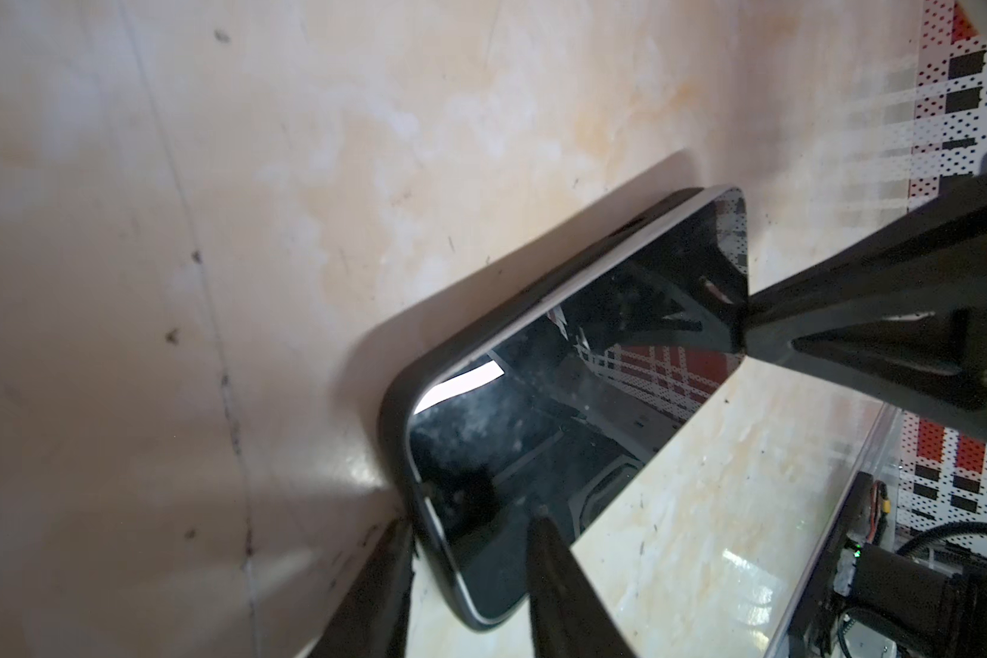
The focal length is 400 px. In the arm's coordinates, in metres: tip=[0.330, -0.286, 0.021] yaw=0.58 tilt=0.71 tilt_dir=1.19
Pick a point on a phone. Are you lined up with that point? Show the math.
Phone: pixel (522, 423)
Going straight down, the gripper lands at: (464, 544)
Offset right in the picture ≈ 0.017 m
Offset up in the picture ≈ 0.025 m
Picture right, in the arm's axes = (cos(yaw), sin(yaw)) = (cos(0.58), sin(0.58)) = (0.836, 0.548)
Picture up, in the arm's axes = (-sin(yaw), cos(yaw)) = (-0.548, 0.836)
Move = offset right × picture right + offset up × picture up = 0.017 × (0.836, 0.548) + 0.025 × (-0.548, 0.836) = (0.001, 0.030) m
New position = tip + move = (0.330, -0.286) + (0.001, 0.030) = (0.331, -0.256) m
Distance to move = √(0.001² + 0.030²) = 0.030 m
Lined up (within 0.02 m)? 0.030 ≥ 0.02, so no
